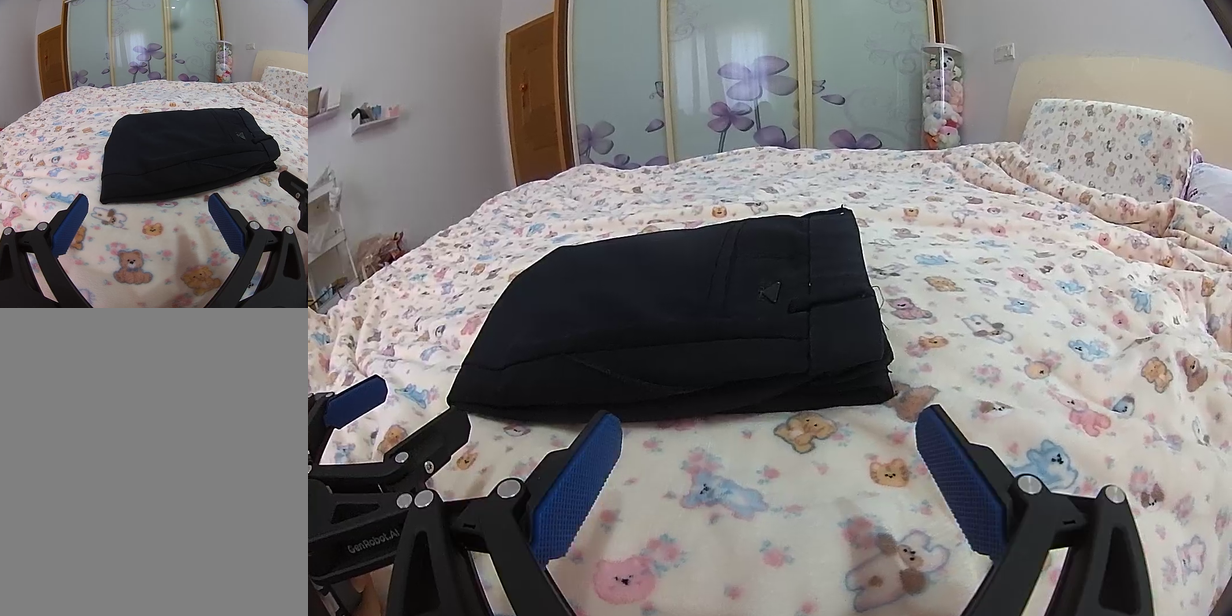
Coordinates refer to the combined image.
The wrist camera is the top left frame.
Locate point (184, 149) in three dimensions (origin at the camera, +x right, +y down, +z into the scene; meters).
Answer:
(0.049, -0.007, 0.230)

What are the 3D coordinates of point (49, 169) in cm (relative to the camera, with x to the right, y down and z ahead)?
(-20.6, 3.2, 23.4)

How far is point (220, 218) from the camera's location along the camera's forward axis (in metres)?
0.086

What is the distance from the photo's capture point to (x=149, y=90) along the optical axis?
0.964m

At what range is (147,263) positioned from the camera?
0.106m

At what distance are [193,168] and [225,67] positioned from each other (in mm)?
2155

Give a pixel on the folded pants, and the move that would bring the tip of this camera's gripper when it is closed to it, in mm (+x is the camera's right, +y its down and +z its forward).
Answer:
(182, 151), offset (49, -39, 94)

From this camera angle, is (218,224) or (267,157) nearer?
(218,224)

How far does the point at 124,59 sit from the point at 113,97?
1.568 meters

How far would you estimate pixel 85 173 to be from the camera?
0.228m

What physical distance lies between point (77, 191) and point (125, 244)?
0.378 ft

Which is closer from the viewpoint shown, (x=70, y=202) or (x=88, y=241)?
(x=88, y=241)

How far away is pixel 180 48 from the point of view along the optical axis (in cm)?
175.4

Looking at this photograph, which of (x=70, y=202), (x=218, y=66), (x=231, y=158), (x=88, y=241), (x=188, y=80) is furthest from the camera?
(x=188, y=80)

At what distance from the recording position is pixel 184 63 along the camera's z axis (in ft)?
6.177

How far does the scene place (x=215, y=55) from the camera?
1.791 meters

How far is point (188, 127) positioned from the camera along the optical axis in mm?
277

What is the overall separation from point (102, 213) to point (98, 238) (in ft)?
0.135
